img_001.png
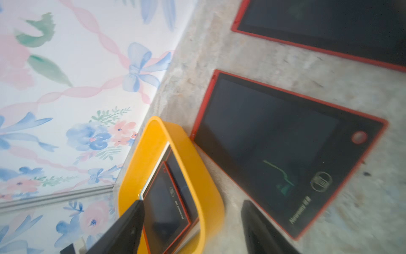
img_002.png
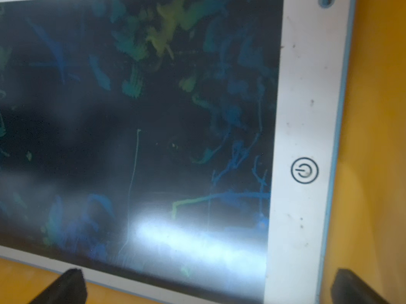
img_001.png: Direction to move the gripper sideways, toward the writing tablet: right.
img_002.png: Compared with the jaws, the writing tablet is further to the left in the image.
